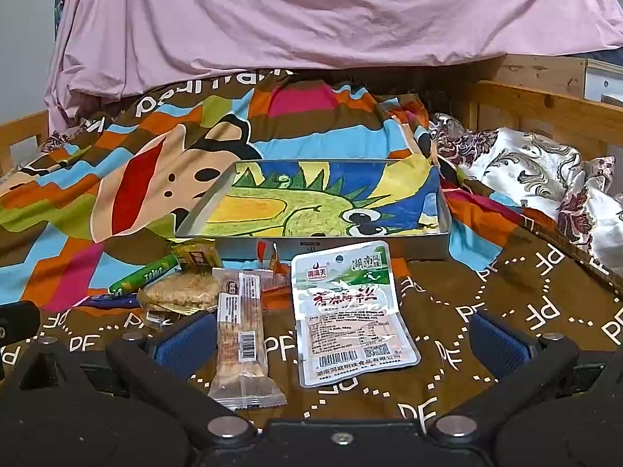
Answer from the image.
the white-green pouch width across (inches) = 3.8
